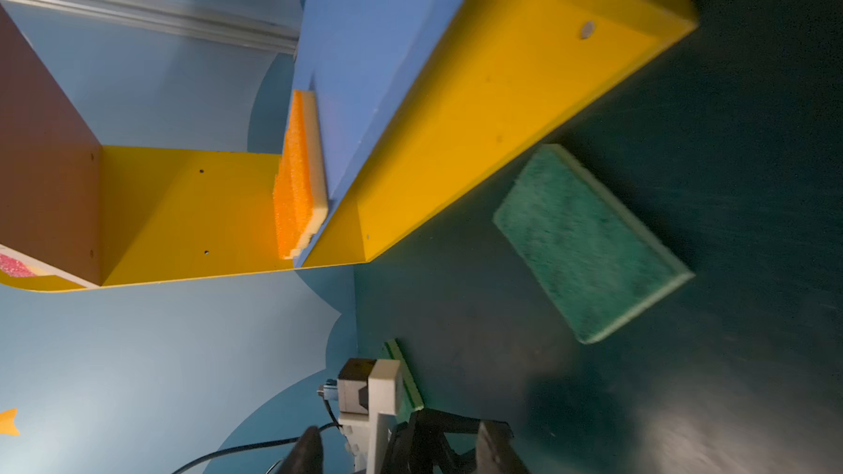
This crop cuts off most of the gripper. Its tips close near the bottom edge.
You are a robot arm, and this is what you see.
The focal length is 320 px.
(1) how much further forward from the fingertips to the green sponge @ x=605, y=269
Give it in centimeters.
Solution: That'd be 10.6 cm.
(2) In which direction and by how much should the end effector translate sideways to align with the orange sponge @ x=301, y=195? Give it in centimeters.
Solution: It's 8.4 cm to the left.
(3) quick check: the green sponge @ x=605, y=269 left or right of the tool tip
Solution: For the green sponge @ x=605, y=269, it's right.
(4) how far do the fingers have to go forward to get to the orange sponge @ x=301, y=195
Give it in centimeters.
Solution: Around 23.3 cm to go.
